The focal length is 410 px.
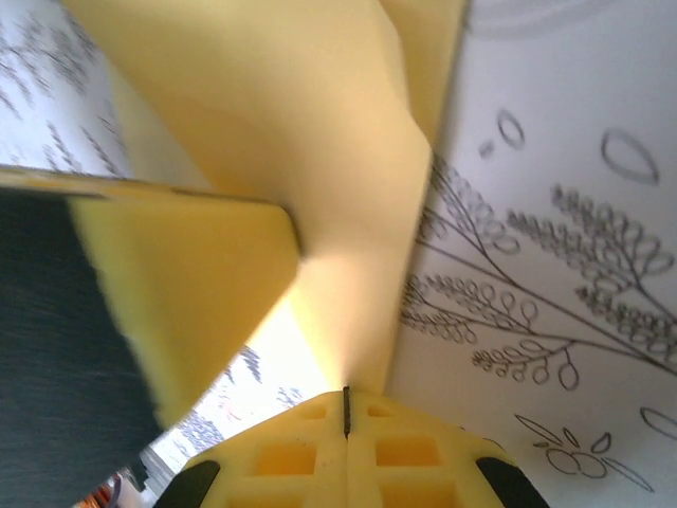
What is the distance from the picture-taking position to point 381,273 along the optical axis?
7.5cm

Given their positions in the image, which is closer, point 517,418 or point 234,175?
point 517,418

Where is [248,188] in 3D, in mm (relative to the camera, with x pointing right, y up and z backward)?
(-20, 14, -90)

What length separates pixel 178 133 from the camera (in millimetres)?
99

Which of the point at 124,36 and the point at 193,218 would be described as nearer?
the point at 193,218

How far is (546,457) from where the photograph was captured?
2.76 inches

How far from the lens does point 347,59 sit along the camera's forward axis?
6.1cm

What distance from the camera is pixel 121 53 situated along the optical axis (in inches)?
3.88

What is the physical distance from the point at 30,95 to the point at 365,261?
15.1 cm

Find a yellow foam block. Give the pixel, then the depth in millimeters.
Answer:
(185, 286), 61 millimeters

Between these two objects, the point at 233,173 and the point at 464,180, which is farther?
the point at 233,173

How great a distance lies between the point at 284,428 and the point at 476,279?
42 millimetres

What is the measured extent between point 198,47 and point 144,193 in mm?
34

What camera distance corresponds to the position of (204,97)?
3.40 inches

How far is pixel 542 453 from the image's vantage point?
0.230 ft

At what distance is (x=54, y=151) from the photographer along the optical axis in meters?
0.158

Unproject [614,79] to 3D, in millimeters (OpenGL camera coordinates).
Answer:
(29, 18, -43)

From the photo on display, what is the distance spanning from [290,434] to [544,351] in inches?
1.71
